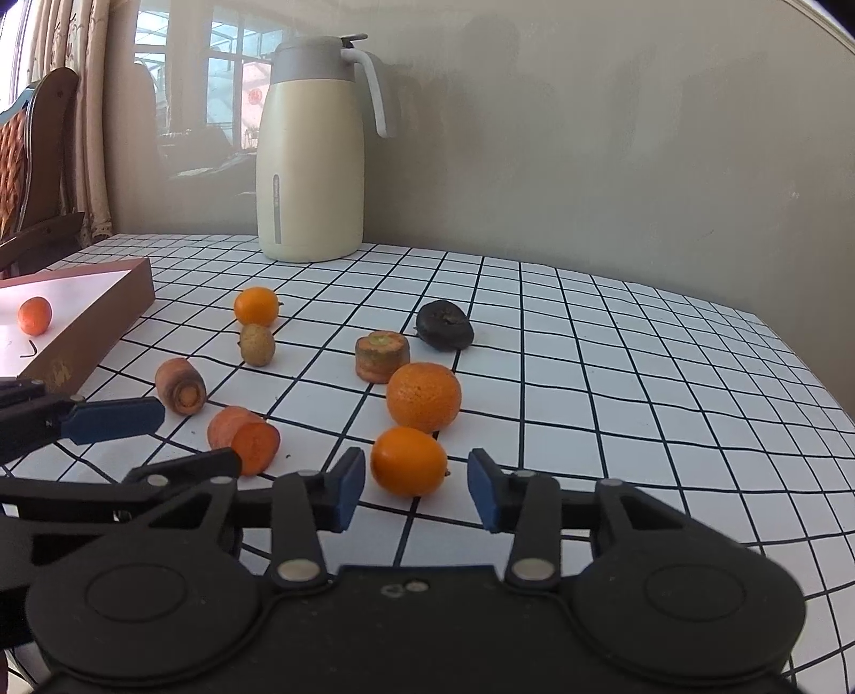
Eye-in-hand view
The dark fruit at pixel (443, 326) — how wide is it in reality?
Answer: Approx. 4.1 cm
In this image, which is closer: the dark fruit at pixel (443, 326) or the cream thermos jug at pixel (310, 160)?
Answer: The dark fruit
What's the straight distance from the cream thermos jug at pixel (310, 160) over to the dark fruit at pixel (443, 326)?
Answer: Approx. 25.9 cm
